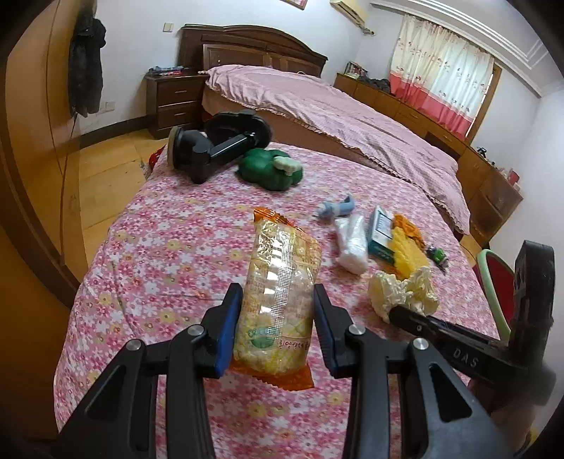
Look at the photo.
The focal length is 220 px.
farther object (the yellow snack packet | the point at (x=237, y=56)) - The point at (x=237, y=56).
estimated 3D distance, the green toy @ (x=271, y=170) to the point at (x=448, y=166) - 1.522 meters.
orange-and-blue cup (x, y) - Not in frame.
